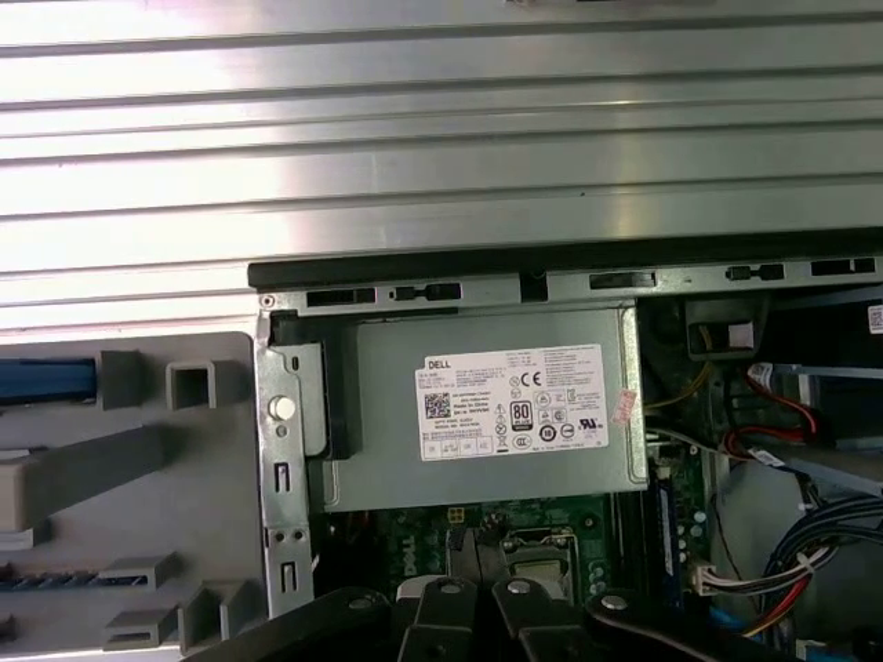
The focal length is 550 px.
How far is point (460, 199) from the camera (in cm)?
38.5
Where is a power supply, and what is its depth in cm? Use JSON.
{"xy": [483, 400], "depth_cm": 22.3}
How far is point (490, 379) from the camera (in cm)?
22.3
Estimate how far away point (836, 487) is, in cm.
31.7
